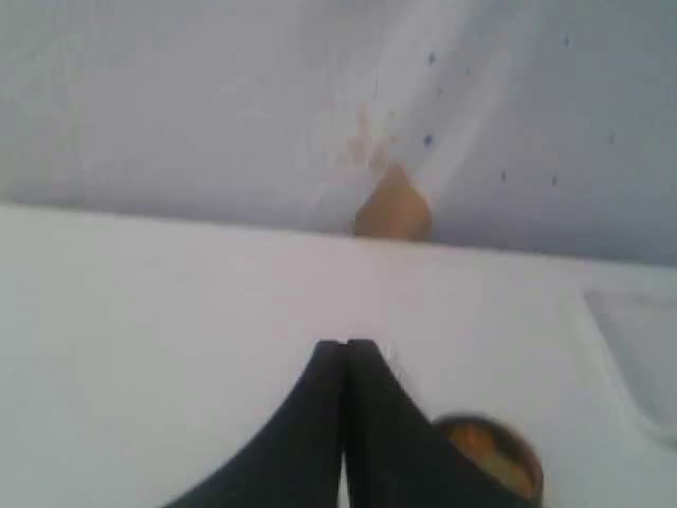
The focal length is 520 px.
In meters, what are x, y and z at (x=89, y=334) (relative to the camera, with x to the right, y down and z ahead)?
(-0.230, 0.098, 0.490)

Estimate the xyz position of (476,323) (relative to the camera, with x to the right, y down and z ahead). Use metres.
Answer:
(0.141, 0.094, 0.525)

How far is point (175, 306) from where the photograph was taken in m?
0.54

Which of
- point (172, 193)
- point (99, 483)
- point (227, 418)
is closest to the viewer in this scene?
point (99, 483)

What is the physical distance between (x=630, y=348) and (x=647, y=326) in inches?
2.08

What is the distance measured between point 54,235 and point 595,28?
719mm

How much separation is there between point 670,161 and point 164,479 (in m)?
0.70

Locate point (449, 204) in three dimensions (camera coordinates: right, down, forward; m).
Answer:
(0.157, -0.036, 0.728)

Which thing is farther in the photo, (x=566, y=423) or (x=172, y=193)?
(x=172, y=193)

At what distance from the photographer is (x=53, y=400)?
1.343ft

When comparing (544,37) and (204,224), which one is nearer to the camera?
(544,37)

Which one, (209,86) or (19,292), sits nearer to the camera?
(19,292)

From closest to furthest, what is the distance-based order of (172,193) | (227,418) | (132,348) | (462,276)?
(227,418) < (132,348) < (462,276) < (172,193)

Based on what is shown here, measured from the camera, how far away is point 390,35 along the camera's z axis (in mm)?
622

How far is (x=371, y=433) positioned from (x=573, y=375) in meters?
0.44

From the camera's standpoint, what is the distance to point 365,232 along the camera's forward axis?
742mm

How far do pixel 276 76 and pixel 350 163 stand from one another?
148 millimetres

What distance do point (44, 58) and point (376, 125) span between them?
1.348ft

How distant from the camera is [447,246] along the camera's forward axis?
2.474ft

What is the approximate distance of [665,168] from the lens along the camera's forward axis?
0.70 m

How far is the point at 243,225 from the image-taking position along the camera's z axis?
746mm

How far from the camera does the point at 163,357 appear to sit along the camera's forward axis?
0.46 meters

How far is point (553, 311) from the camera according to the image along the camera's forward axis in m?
0.55
